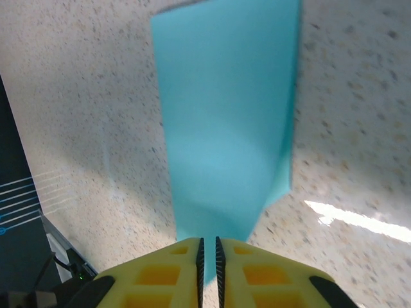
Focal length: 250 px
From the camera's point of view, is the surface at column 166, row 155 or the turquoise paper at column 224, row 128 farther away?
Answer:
Farther: the surface at column 166, row 155
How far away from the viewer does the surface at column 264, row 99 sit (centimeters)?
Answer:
Looks like 12.3 centimeters.
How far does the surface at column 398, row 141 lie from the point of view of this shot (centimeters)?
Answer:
9.1 centimeters from the camera.
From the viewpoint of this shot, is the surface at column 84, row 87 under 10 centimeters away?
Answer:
No.
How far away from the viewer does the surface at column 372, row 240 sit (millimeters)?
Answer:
It's roughly 107 millimeters from the lens.
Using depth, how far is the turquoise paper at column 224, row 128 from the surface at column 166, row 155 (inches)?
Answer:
About 2.5 inches apart.
